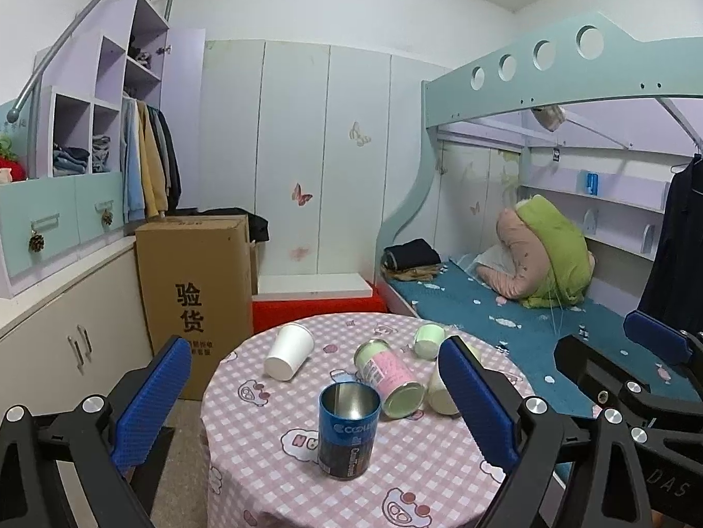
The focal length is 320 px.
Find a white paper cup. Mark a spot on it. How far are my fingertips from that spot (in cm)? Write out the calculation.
Where the fingertips would meet: at (314, 331), depth: about 13.1 cm
White paper cup: at (292, 346), depth: about 51.9 cm
Forward = object depth - fingertip depth = 51.9 - 13.1 = 38.8 cm
Right of the fingertips: about -3.7 cm
Down from the fingertips: about 13.1 cm
Distance = sqrt(forward^2 + right^2 + down^2) = sqrt(38.8^2 + (-3.7)^2 + 13.1^2) = 41.1 cm
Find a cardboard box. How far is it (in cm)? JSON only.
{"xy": [195, 262], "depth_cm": 116.6}
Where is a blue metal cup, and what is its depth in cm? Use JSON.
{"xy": [350, 407], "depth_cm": 31.4}
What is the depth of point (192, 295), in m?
1.203
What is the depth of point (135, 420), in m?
0.067
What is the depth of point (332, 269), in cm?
202.7
